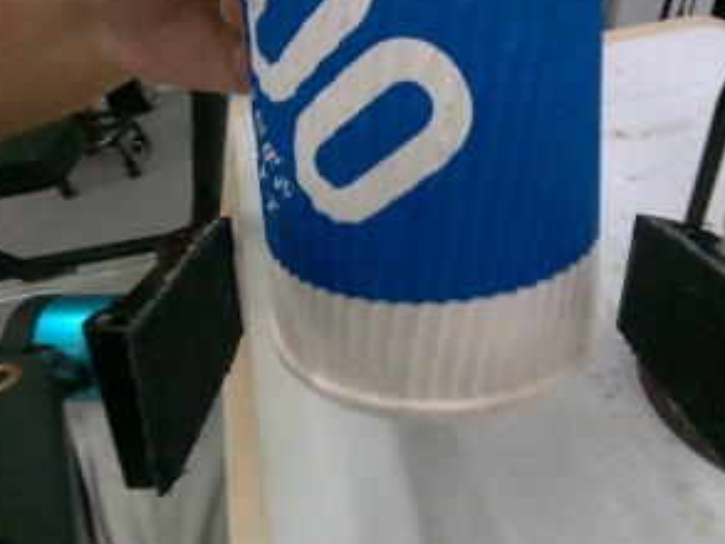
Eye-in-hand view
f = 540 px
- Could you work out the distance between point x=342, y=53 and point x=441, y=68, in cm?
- approx 1.6cm
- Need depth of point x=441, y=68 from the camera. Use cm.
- The camera is 8.4cm from point x=441, y=68.
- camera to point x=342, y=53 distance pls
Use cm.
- 8.8cm.
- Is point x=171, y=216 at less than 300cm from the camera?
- Yep.
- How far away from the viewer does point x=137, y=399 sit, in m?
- About 0.073m from the camera.
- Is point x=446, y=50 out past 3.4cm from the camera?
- Yep.
